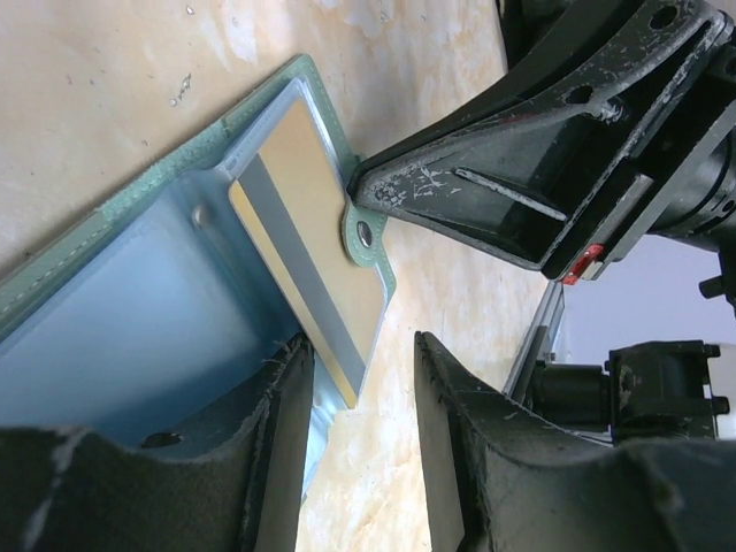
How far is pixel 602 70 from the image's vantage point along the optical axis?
0.537ft

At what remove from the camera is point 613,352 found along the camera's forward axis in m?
0.46

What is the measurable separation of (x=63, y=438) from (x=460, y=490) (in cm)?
5.9

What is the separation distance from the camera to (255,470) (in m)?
0.07

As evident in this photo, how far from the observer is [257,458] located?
73 millimetres

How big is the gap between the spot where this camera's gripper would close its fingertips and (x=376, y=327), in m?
0.04

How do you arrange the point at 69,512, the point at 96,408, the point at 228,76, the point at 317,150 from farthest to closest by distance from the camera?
the point at 317,150
the point at 228,76
the point at 96,408
the point at 69,512

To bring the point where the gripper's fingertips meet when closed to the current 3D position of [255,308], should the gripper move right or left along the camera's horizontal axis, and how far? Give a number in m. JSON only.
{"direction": "left", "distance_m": 0.028}

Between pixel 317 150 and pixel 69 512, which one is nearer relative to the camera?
pixel 69 512

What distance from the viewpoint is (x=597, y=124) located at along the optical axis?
17.8cm

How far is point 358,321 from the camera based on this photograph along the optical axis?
0.567ft

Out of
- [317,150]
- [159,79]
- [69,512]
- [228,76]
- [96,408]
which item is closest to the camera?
[69,512]

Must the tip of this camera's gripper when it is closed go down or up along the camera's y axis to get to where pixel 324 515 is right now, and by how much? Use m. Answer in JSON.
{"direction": "down", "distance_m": 0.064}

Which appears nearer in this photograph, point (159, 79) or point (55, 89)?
point (55, 89)

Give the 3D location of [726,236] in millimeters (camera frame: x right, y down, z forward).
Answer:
(166, -18, 231)

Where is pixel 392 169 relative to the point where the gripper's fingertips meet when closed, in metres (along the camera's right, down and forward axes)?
(0.010, -0.055, 0.019)

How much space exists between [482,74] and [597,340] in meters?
0.54

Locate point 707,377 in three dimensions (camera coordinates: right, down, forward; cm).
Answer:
(26.6, 8.0, 39.0)

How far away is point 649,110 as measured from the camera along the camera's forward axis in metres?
0.17

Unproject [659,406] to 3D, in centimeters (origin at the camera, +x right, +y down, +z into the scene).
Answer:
(22.9, 10.3, 39.1)

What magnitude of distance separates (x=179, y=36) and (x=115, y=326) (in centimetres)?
7.4

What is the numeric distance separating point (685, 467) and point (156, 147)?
0.12 m

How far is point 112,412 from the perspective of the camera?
0.10 metres

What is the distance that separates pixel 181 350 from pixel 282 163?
0.06m

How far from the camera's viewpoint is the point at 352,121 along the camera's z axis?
7.85 inches

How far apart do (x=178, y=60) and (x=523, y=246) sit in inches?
5.55
